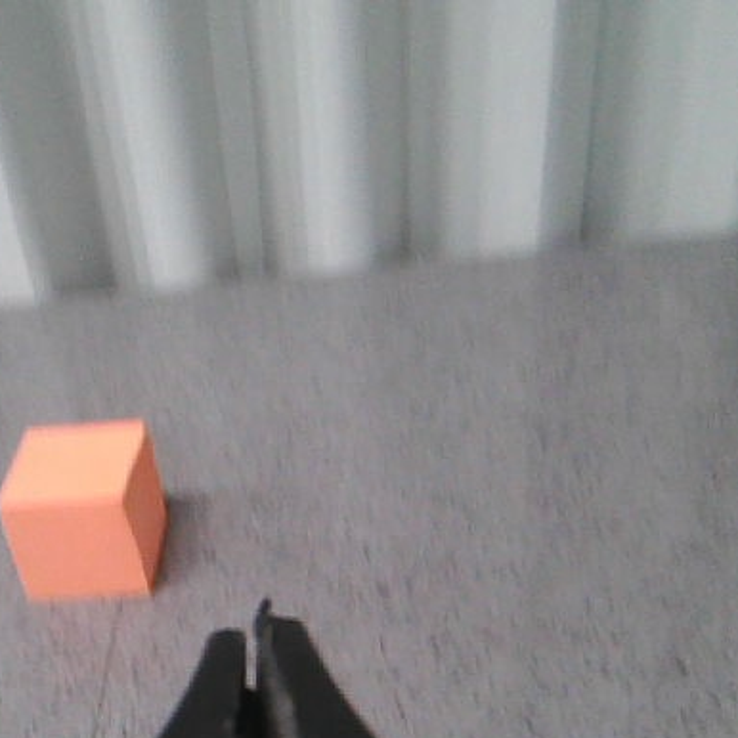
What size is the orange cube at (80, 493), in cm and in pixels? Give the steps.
True span ≈ 8.3 cm
Opposite edges: (75, 426), (89, 595)
Span in the image = √((89 − 75)² + (595 − 426)²) = 170 px
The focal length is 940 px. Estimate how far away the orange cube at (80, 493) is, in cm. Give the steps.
Depth = focal length × true span ÷ span in the image = 940 × 8.3 ÷ 170 = 45.9 cm
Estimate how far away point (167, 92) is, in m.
0.66
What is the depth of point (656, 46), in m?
0.66
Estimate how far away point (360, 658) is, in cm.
40.2
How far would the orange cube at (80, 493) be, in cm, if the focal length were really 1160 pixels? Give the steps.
Depth = focal length × true span ÷ span in the image = 1160 × 8.3 ÷ 170 = 56.6 cm
